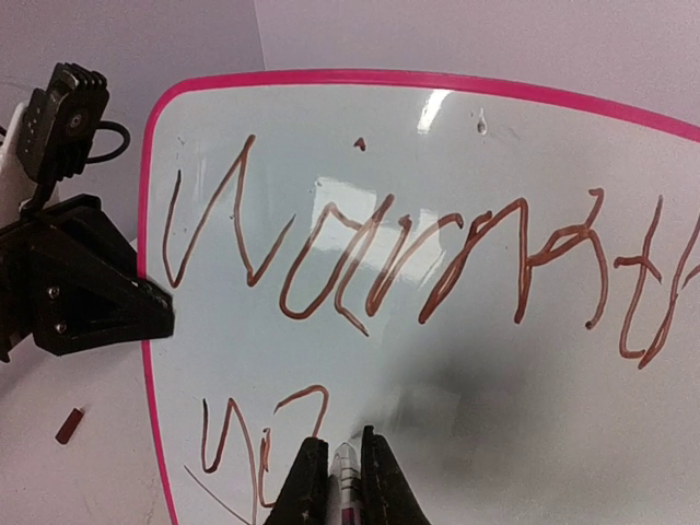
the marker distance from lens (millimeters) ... 75
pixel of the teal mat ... Not found.
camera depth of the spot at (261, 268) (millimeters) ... 144
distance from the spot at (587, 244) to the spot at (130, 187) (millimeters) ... 574
